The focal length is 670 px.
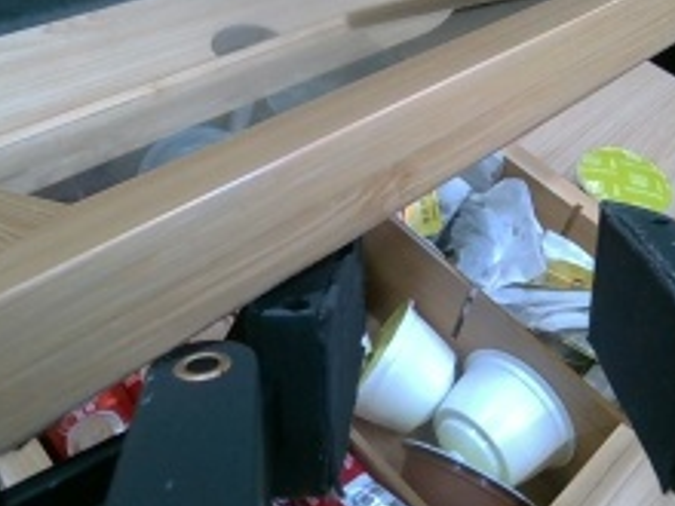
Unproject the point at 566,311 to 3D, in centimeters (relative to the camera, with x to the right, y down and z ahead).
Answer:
(8.4, 2.2, 23.9)

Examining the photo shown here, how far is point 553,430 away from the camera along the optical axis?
0.753ft

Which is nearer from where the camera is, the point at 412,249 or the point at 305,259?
the point at 305,259

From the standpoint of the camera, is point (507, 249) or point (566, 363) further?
point (507, 249)

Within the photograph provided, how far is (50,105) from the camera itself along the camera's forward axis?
397 millimetres

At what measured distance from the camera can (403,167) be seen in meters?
0.091

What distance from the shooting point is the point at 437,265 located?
24.8cm

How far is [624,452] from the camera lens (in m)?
0.203

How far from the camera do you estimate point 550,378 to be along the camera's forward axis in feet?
0.750

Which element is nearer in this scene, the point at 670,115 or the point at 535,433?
the point at 535,433

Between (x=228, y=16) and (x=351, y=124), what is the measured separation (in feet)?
1.386

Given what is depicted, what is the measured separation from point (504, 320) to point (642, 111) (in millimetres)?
288

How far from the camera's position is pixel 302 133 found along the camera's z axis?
8.8 centimetres

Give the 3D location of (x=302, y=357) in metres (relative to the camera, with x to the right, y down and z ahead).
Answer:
(-0.004, 0.012, 0.077)

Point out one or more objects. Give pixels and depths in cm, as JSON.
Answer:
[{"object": "raised lid", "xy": [348, 139], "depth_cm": 8.5}]

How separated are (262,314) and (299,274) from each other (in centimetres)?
1.1

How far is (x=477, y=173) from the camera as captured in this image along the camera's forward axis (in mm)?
293
